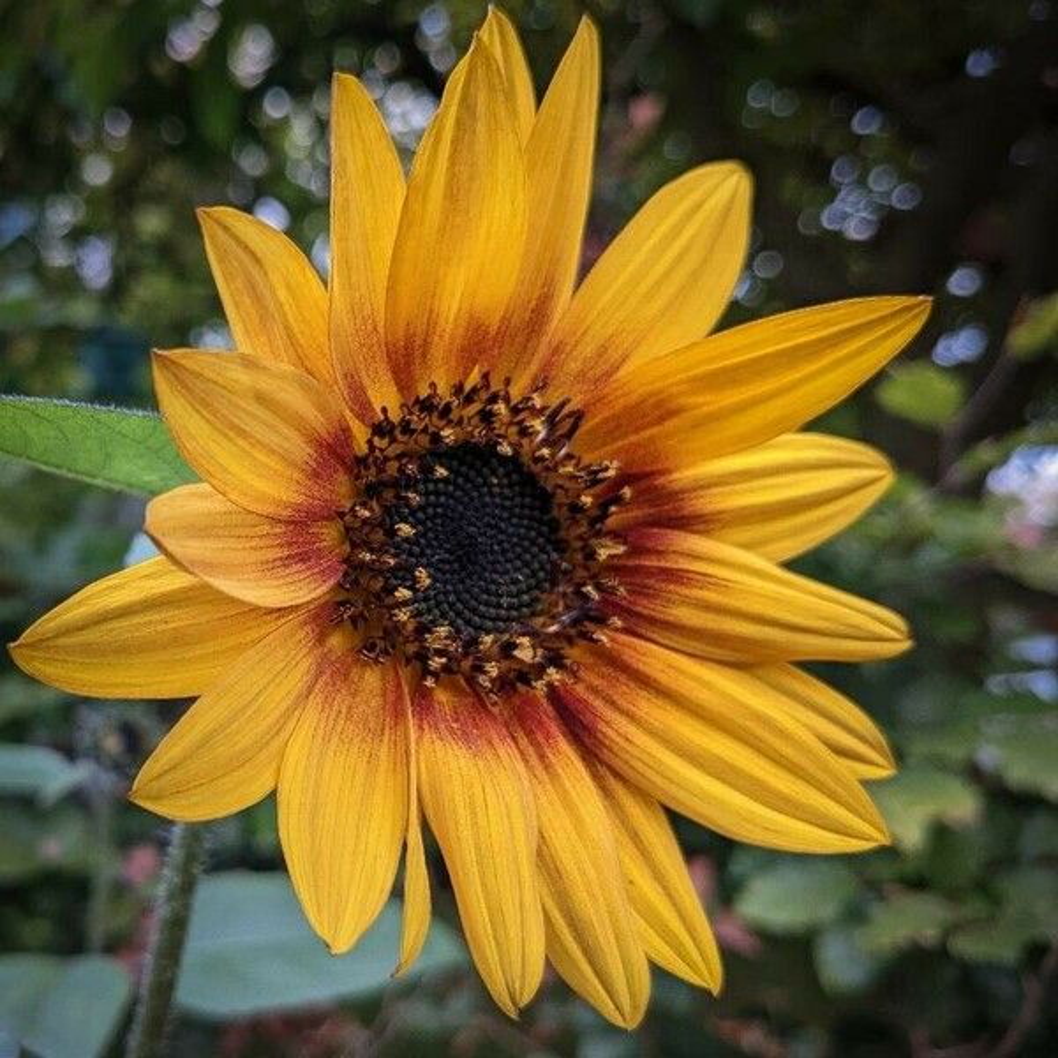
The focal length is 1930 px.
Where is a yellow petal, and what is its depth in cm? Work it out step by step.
Pixel: (554, 205)
Endpoints: (515, 385), (586, 18)
Span in the image = √((586 − 515)² + (385 − 18)²) = 374 px
True span ≈ 5.2 cm
Depth = focal length × true span / span in the image = 1930 × 5.2 / 374 = 26.8 cm
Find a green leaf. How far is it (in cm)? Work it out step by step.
Pixel: (283, 953)
Endpoints: (187, 949), (462, 960)
Span in the image = √((462 − 187)² + (960 − 949)²) = 275 px
True span ≈ 4.7 cm
Depth = focal length × true span / span in the image = 1930 × 4.7 / 275 = 33.0 cm
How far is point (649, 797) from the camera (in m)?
0.283
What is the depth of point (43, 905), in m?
0.480
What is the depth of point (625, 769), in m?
0.282
